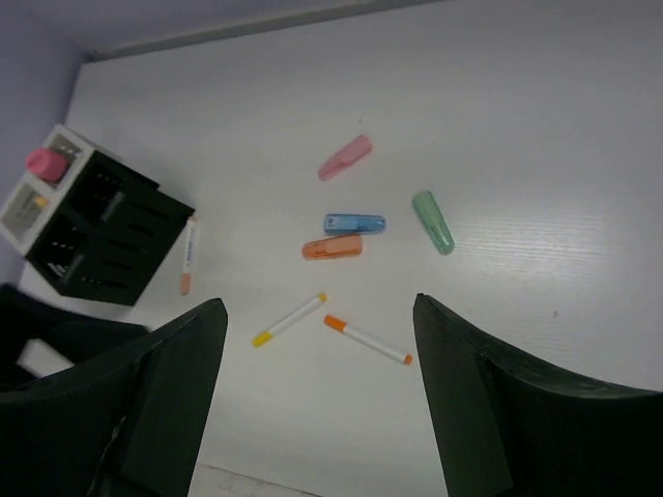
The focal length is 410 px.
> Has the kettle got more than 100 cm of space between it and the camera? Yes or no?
I'd need a view that shows the kettle, and this one doesn't.
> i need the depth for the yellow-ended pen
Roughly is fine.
Around 55 cm
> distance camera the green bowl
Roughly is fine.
I don't see any green bowl in this image.
